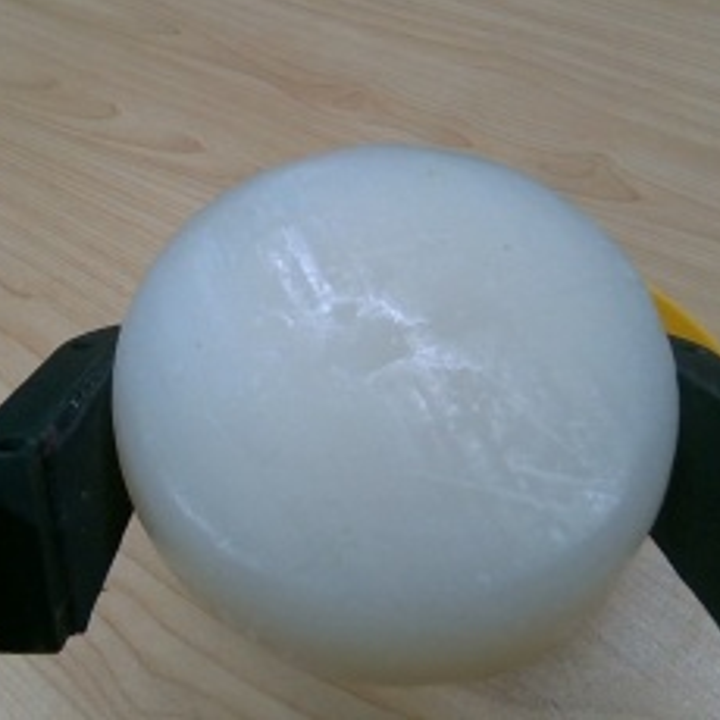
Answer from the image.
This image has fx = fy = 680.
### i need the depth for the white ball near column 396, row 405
In camera coordinates, the white ball near column 396, row 405 has a depth of 0.07 metres.

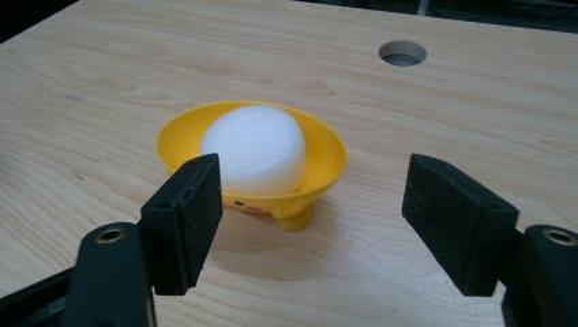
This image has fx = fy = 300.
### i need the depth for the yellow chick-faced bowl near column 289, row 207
In camera coordinates, the yellow chick-faced bowl near column 289, row 207 has a depth of 0.17 metres.

